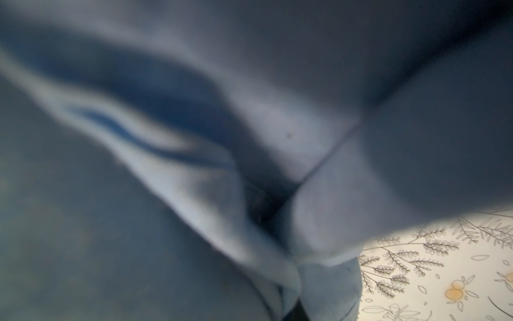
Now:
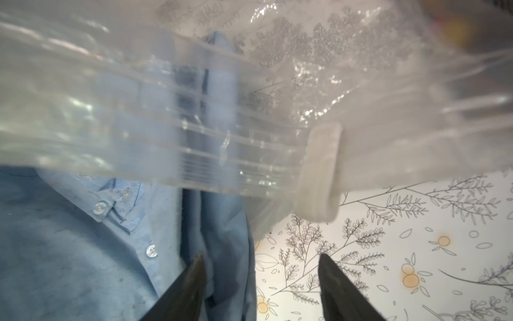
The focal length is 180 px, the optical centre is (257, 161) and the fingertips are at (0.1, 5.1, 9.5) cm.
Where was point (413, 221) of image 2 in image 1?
[496, 250]
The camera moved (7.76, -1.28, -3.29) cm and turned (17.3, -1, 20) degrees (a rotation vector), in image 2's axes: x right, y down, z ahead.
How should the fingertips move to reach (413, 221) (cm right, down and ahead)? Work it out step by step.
Match in image 1: (496, 250)
Lens distortion: small
Corrected for the turn = (496, 250) rotated by (-17.3, 1, -20) degrees = (569, 220)
Disparity in x = 569 - 413 = 156 px
Pixels from centre = 569 - 257 = 312 px
Depth = (focal length * move right - pixels from centre * move ahead) / disparity = (180 * 7.76 - 312 * (-3.29)) / 156 = (1396.8 - (-1026.48)) / 156 = 2423.28 / 156 = 15.5 cm
Right of the camera: about 13.5 cm
Down from the camera: about 4.9 cm
From the fingertips = (right, down, depth) - fingertips = (13.5, 4.9, 15.5) - (0.1, 5.1, 9.5) = (13.4, -0.2, 6.0) cm
Between the fingers? no
